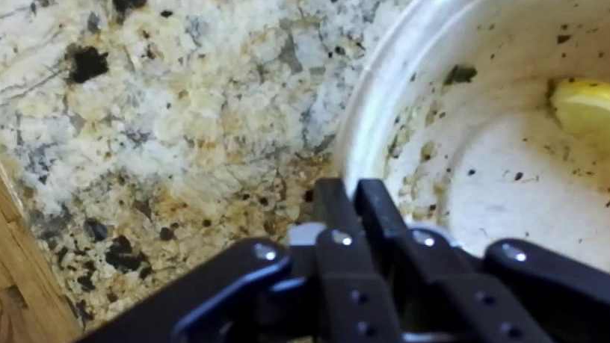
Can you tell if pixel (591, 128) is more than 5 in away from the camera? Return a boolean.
true
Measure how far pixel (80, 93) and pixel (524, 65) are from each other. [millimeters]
Close to 195 mm.
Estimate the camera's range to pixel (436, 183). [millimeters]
233 mm.
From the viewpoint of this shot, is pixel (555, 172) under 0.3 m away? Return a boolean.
true
